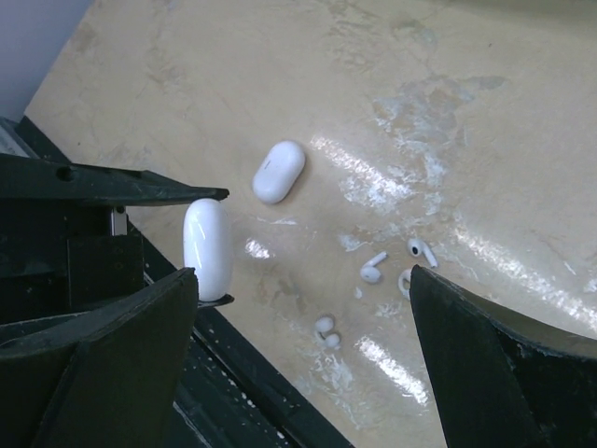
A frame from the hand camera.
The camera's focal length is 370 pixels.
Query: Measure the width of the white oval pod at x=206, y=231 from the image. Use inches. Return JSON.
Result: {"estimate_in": 0.9}
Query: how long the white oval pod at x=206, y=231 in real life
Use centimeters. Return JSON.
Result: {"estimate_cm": 5.1}
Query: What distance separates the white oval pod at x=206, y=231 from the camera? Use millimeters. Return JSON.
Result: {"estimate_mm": 178}
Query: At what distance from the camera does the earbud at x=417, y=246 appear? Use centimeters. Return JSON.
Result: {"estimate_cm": 30.8}
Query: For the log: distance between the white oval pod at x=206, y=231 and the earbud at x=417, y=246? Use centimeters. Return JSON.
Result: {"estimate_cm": 19.3}
